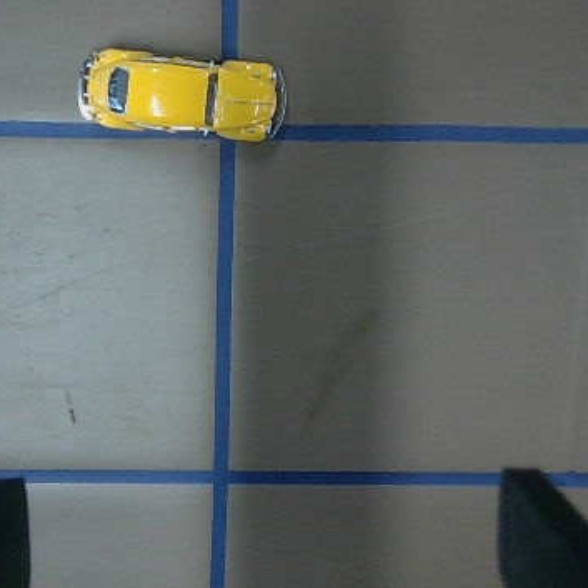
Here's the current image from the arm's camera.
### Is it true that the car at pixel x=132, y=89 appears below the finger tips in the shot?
No.

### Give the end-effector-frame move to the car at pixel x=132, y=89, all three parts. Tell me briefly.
Go 53 mm left, 98 mm up and 300 mm forward.

